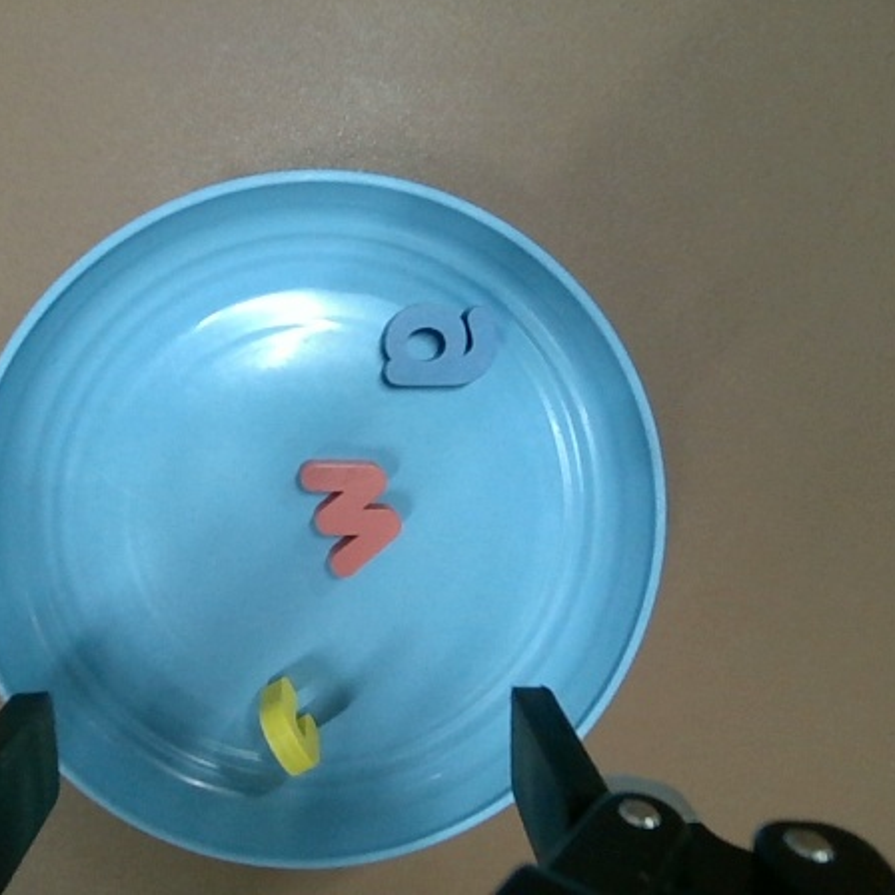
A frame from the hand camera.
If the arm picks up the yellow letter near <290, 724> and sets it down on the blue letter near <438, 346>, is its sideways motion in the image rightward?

yes

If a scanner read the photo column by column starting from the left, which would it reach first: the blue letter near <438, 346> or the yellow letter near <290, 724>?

the yellow letter

